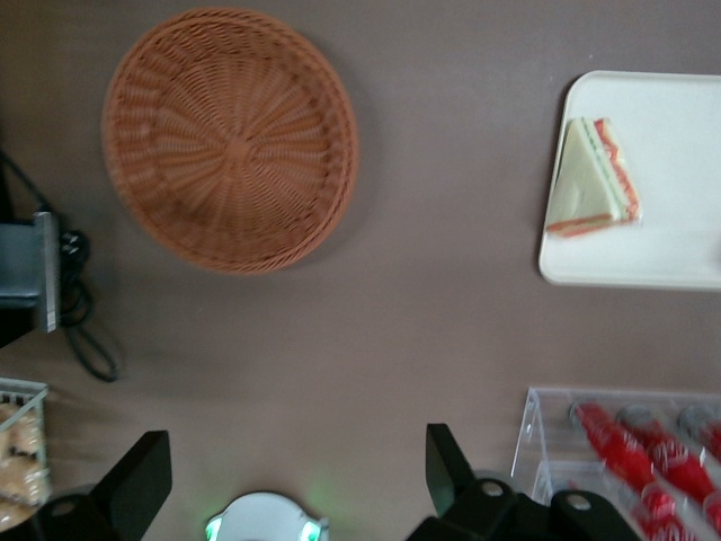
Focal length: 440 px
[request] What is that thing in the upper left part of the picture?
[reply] It is a round, woven wicker basket with nothing in it.
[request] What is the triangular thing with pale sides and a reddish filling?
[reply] A sandwich wedge
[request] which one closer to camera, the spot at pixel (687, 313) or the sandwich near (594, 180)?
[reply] the sandwich near (594, 180)
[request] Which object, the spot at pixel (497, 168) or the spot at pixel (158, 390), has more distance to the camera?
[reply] the spot at pixel (158, 390)
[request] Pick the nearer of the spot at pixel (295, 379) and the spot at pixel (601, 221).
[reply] the spot at pixel (601, 221)
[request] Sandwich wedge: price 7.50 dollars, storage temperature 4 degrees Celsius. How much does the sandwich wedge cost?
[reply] The sandwich wedge costs 7.50 dollars.
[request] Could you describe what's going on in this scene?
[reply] A robot's camera looks down on a grey-brown surface with an empty woven basket and a white tray holding a sandwich wedge. A clear container of red bottles sits at the lower right, and a container of wrapped items is partly visible at the lower left. Dark gripper parts show along the bottom edge, and a black cable lies at the left.
